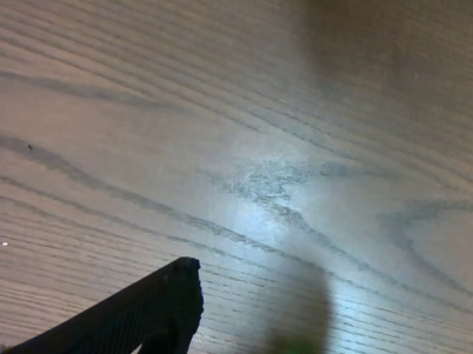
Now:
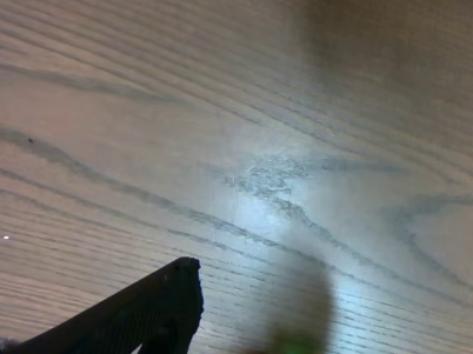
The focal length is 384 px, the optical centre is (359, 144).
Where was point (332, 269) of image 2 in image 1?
[331, 275]
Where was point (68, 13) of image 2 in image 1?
[69, 21]
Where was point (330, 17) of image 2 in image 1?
[328, 24]
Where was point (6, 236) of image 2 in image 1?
[5, 243]
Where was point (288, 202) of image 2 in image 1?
[287, 208]
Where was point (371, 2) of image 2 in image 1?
[369, 10]
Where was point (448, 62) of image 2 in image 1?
[446, 69]
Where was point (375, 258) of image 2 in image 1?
[374, 263]
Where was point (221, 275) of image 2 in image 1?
[220, 281]
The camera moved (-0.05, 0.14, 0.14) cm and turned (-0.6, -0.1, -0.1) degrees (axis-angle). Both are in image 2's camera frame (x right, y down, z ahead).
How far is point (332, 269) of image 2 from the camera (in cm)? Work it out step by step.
Same point in image 1: (331, 275)
Lens distortion: small
Without the rotation = (331, 275) rotated by (0.6, 0.1, 0.1) degrees = (332, 270)
Disparity in y = 270 - 269 = 1 px, too small to triangulate
Estimated depth ≈ 26.6 cm
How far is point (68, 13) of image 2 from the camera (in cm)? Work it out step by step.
Same point in image 1: (69, 21)
Lens distortion: small
Without the rotation = (69, 21) rotated by (0.6, 0.1, 0.1) degrees = (69, 16)
Disparity in y = 16 - 13 = 3 px, too small to triangulate
Estimated depth ≈ 22.2 cm
